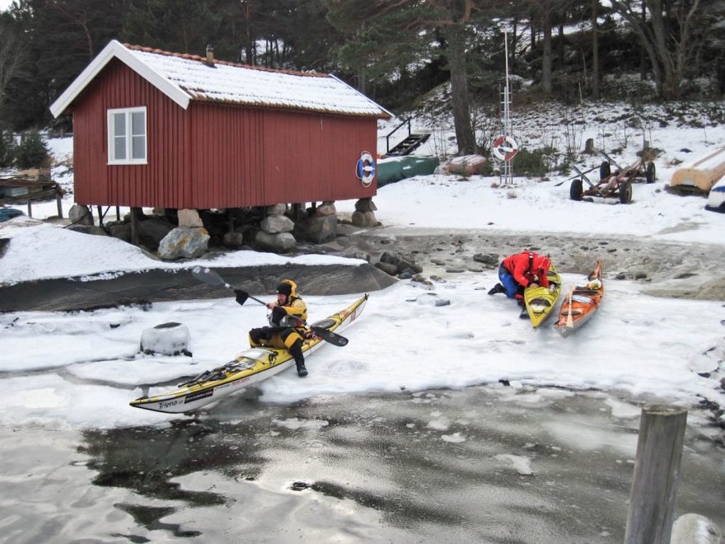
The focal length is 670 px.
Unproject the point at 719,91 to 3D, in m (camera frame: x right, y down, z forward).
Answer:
(14.68, -7.43, 27.67)

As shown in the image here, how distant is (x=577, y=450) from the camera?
20.1 ft

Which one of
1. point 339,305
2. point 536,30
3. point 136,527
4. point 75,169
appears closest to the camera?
point 136,527

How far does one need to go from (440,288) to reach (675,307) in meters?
3.84

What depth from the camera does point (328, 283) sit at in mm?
12211

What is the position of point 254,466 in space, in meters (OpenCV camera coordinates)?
(-0.94, 1.69, 5.87)

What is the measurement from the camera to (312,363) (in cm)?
865

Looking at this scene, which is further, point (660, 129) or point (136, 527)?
point (660, 129)

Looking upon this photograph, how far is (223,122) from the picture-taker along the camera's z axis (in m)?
13.3

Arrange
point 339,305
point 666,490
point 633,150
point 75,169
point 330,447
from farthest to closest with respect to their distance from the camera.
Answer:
point 633,150, point 75,169, point 339,305, point 330,447, point 666,490

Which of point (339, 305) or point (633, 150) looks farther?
point (633, 150)

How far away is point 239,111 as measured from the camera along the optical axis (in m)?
13.6

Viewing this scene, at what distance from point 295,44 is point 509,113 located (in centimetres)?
1577

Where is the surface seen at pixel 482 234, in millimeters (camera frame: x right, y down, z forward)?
(2893, -905, 16250)

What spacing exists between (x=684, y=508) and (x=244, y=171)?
1070 centimetres

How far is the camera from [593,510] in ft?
16.6

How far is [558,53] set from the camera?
34688 millimetres

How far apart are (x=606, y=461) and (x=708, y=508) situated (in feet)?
3.08

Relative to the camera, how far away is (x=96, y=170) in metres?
14.1

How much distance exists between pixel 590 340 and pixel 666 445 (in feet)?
20.2

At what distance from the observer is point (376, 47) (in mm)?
21969

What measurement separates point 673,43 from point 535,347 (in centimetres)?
2626

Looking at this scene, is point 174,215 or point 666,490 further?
point 174,215
